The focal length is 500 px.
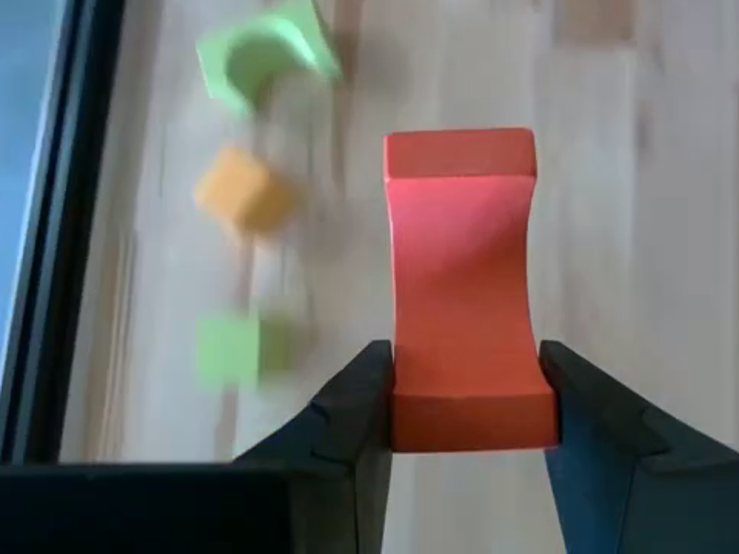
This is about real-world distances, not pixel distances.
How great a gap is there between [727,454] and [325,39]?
9.31 inches

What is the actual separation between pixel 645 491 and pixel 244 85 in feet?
0.823

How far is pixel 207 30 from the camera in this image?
11.07 inches

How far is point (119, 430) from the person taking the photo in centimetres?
26.2

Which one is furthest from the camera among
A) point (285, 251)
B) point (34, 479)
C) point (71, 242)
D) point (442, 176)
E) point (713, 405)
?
point (71, 242)

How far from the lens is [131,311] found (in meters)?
0.269

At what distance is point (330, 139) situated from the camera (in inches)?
9.94

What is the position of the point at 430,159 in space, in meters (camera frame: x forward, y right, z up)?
(0.091, 0.011, 0.022)

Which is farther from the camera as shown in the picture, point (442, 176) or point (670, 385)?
point (670, 385)

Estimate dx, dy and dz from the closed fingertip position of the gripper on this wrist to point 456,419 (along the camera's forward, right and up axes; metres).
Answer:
(-0.020, -0.006, -0.005)

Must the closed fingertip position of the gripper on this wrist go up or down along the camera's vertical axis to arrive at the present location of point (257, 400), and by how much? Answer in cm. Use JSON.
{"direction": "down", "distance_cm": 3.9}

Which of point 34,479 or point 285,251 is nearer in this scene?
point 34,479

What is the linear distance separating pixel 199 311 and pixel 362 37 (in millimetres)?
161

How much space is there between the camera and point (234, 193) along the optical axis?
9.04 inches

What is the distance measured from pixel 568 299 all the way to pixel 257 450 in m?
0.180

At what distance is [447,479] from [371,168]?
14.8 centimetres

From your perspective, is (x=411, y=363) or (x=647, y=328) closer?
(x=411, y=363)

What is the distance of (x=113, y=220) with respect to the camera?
280 millimetres

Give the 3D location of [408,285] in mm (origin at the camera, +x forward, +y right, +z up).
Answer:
(102, 8, -2)

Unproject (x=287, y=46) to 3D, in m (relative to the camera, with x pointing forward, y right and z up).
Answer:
(0.251, -0.040, 0.113)

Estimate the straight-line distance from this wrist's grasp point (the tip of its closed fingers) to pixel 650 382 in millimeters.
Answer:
135

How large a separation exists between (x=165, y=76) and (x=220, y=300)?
13.0cm

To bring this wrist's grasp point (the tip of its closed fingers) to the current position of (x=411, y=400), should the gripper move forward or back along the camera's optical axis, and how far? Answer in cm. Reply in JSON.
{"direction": "back", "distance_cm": 1.8}

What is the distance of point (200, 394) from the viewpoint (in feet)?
0.829

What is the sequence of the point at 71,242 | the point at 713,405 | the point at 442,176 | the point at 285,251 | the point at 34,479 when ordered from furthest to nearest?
1. the point at 71,242
2. the point at 285,251
3. the point at 713,405
4. the point at 442,176
5. the point at 34,479

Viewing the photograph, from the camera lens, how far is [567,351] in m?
0.095

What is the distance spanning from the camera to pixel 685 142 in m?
0.207
